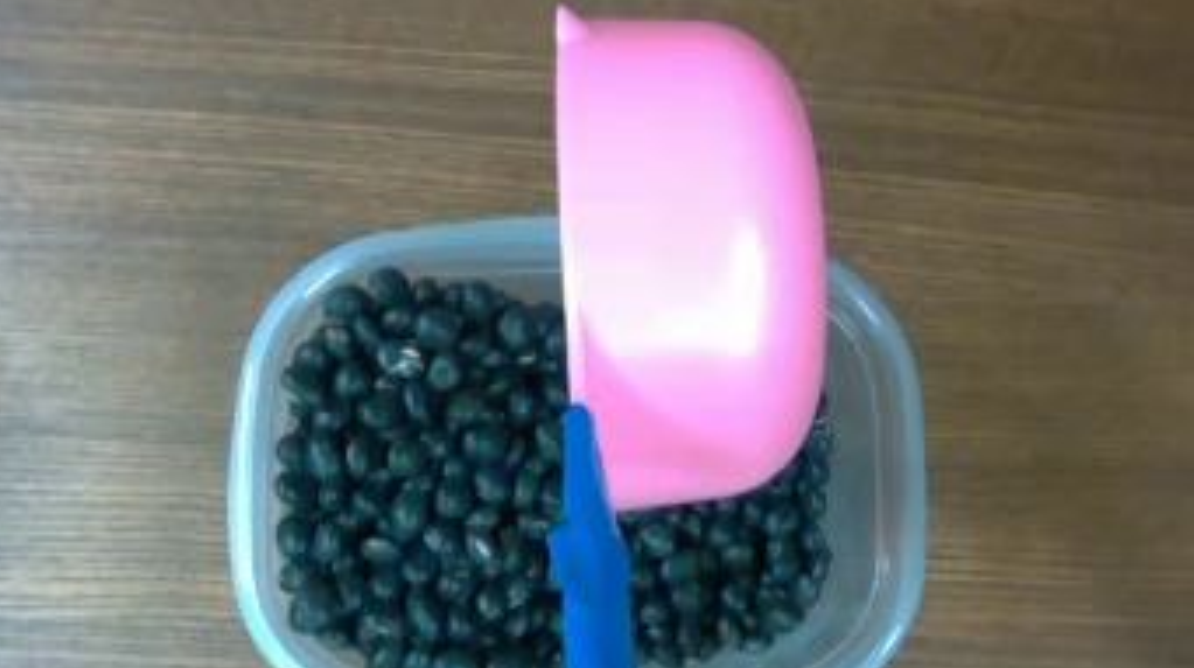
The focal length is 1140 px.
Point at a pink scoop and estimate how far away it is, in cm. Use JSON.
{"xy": [695, 267], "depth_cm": 13.6}
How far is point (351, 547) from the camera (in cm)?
26.1
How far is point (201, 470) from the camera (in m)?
0.326
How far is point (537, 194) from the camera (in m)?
0.344
